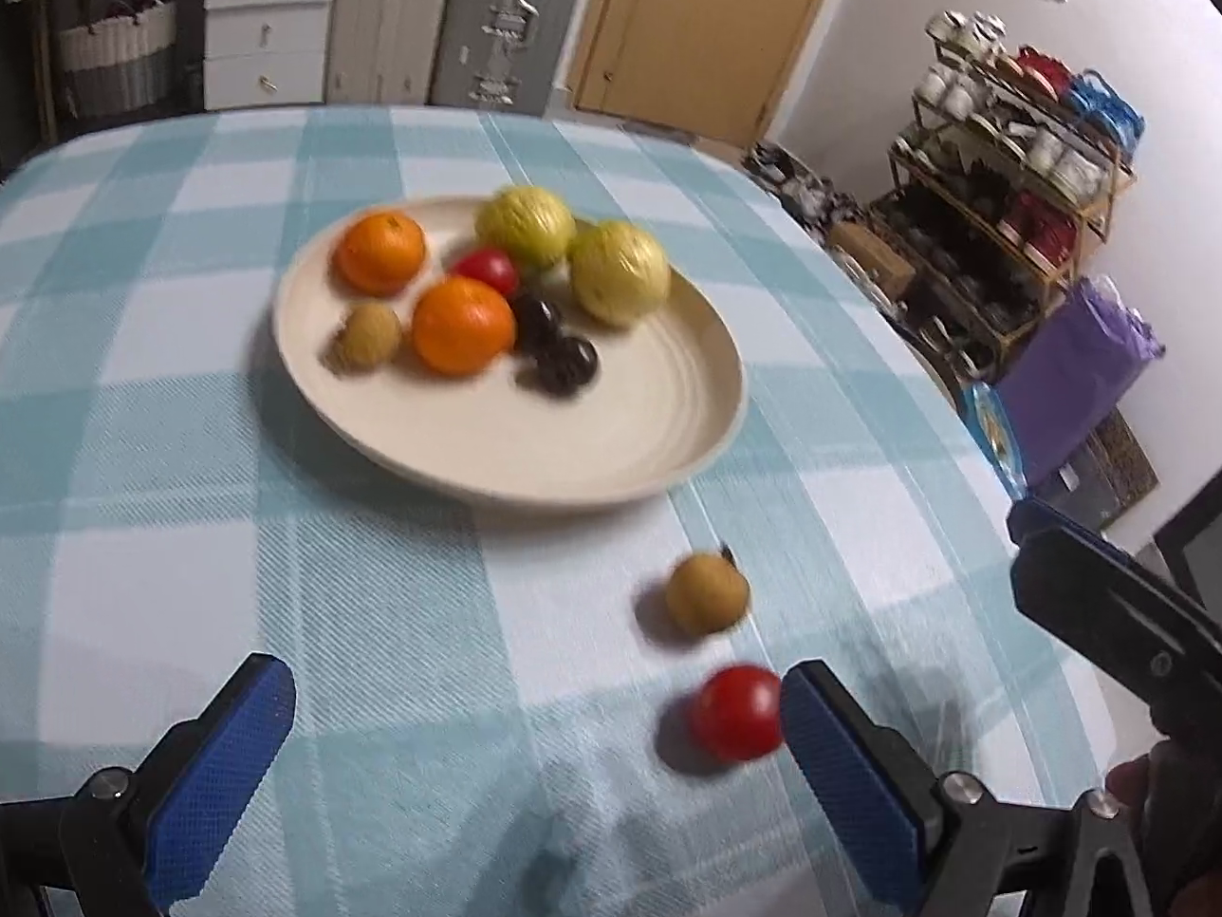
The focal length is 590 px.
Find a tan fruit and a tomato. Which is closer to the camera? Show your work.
Tan fruit: pixel (708, 596), depth ≈ 17.9 cm
Tomato: pixel (737, 713), depth ≈ 15.3 cm
Compare the depths: 15.3 < 17.9
Answer: tomato
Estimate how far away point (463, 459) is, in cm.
21.1
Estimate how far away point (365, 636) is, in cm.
16.7
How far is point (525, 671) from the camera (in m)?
0.173
